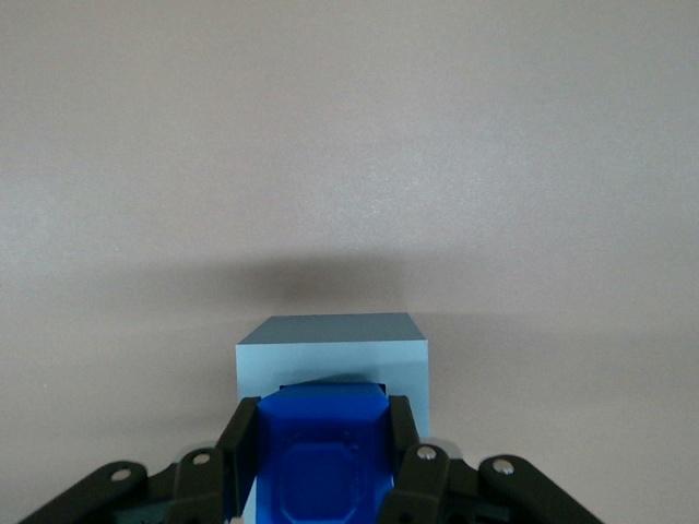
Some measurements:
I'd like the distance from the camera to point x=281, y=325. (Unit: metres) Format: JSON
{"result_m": 0.243}
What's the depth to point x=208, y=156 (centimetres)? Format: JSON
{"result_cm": 26.9}
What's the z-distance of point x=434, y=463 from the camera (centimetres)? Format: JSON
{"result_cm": 10.1}
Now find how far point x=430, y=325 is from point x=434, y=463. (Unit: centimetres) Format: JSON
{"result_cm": 17.6}
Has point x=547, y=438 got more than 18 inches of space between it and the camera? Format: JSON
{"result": false}
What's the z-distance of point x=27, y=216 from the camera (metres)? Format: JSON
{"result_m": 0.273}
